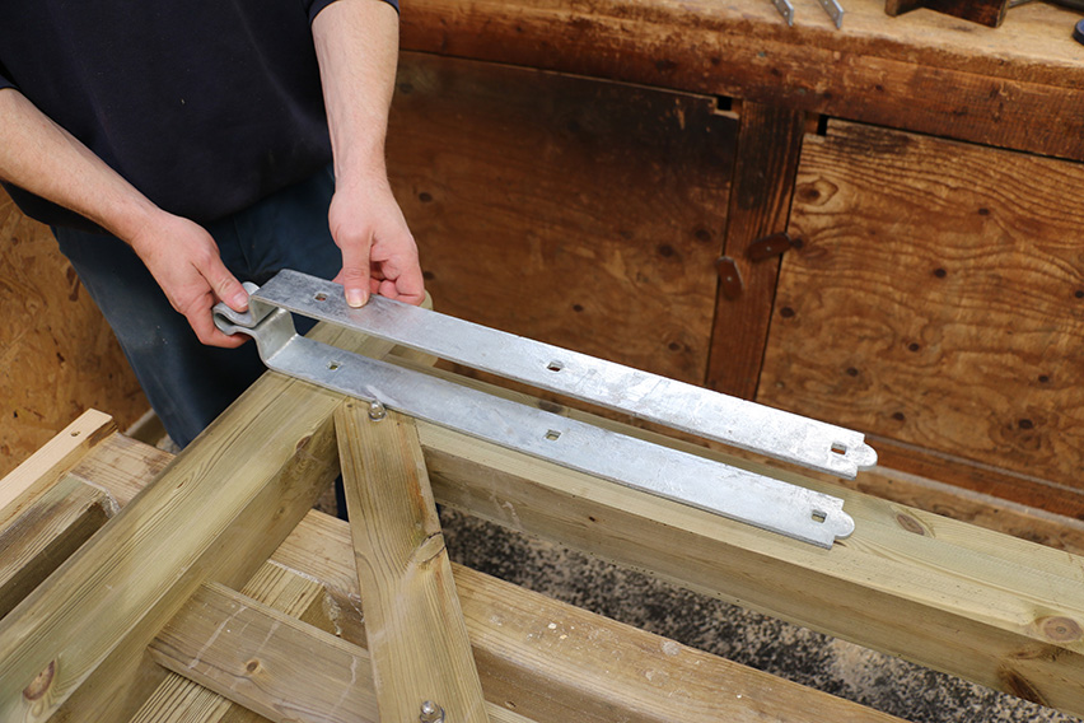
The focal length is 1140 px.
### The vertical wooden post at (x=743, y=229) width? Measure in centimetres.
My estimate is 7 centimetres.

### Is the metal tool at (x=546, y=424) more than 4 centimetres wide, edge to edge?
yes

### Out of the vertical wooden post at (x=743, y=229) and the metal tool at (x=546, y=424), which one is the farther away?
I think the vertical wooden post.

